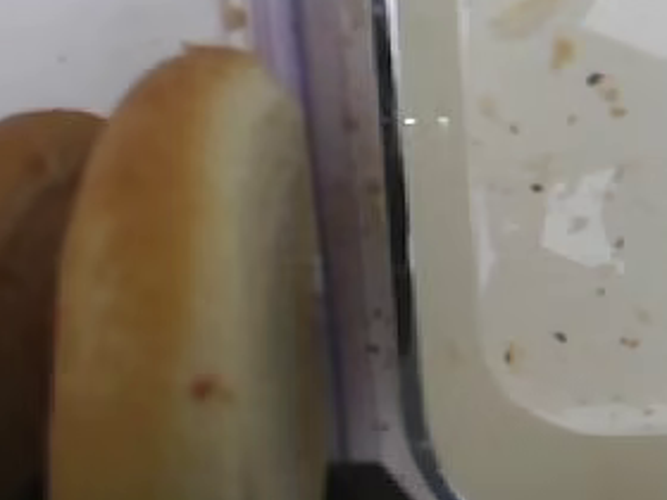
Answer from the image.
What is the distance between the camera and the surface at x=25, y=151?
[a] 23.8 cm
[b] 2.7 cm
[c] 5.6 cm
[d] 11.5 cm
d
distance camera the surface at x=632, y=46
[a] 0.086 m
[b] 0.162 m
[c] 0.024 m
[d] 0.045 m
b
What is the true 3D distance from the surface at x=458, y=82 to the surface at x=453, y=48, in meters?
0.005 m
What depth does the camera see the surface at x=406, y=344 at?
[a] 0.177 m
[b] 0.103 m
a
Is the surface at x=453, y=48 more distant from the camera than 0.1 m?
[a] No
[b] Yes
b
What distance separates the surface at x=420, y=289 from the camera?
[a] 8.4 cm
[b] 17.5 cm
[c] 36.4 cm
b
